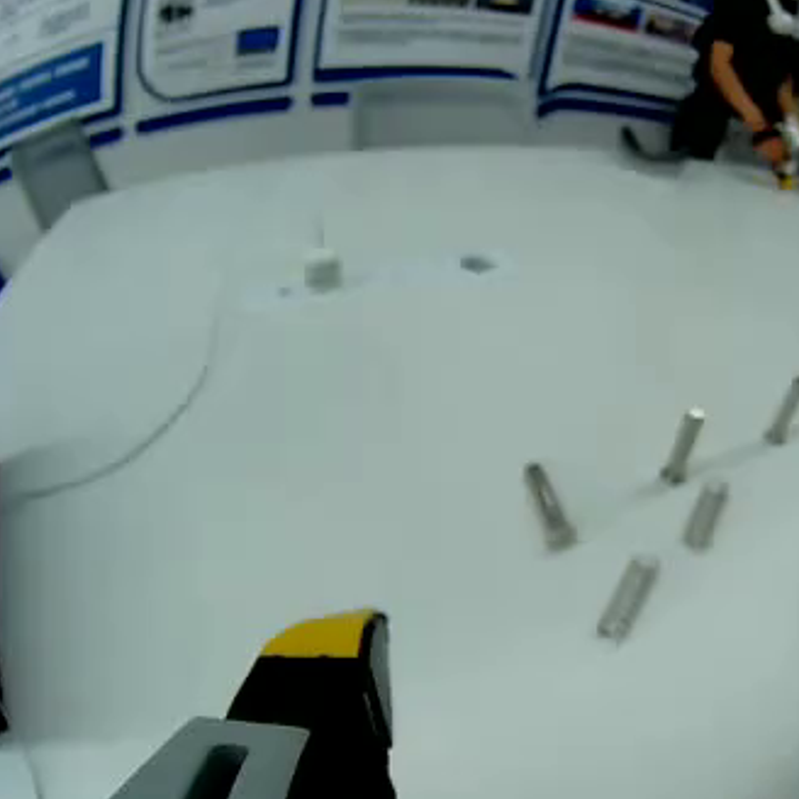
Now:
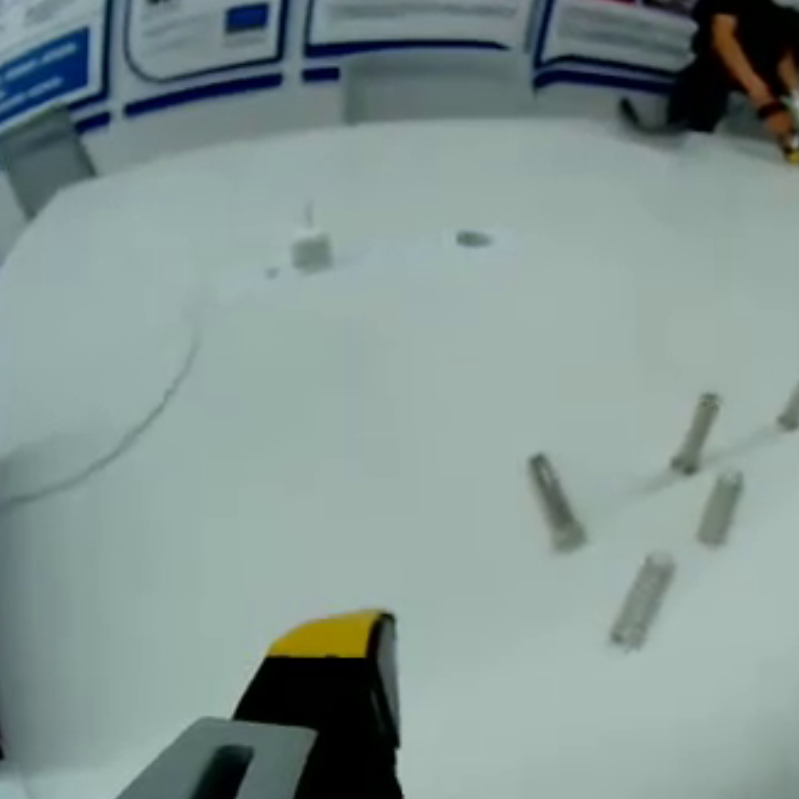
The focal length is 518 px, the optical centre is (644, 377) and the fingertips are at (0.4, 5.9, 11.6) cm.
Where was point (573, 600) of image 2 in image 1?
[565, 600]
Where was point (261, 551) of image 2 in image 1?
[268, 550]
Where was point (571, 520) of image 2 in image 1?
[563, 523]
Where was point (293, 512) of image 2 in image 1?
[300, 515]
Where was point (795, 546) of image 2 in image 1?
[778, 551]
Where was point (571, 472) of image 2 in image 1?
[565, 479]
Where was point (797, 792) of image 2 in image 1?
[795, 793]
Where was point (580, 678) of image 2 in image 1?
[571, 676]
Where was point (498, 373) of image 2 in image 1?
[497, 389]
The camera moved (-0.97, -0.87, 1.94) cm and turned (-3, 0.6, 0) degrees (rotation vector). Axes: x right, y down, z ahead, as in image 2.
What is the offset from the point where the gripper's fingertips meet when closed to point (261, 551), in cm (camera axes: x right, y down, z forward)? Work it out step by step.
In image 1: (268, 550)
Lens distortion: too large to triangulate
Depth ~ 20.0 cm
Right of the camera ~ -19.5 cm
Down from the camera ~ 8.9 cm
Offset = (right, down, depth) - fingertips = (-19.5, 8.9, 20.0) - (0.4, 5.9, 11.6) = (-19.9, 3.0, 8.4) cm
Between the fingers? no
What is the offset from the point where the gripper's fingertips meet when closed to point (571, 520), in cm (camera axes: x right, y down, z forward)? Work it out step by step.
In image 1: (563, 523)
Lens distortion: small
Without the rotation = (563, 523) rotated by (3, -0.6, 0) degrees = (559, 494)
Parallax in y = 494 - 520 = -26 px
Pixels from centre = 494 - 377 = 117 px
Depth = (focal length * move down - pixels from centre * move ahead) / parallax = (518 * (-0.87) - 117 * 1.94) / (-26) = (-450.66 - 226.98) / (-26) = -677.64 / (-26) = 26.1 cm
Right of the camera ~ -3.8 cm
Down from the camera ~ 7.5 cm
Offset = (right, down, depth) - fingertips = (-3.8, 7.5, 26.1) - (0.4, 5.9, 11.6) = (-4.2, 1.6, 14.5) cm
Between the fingers? no
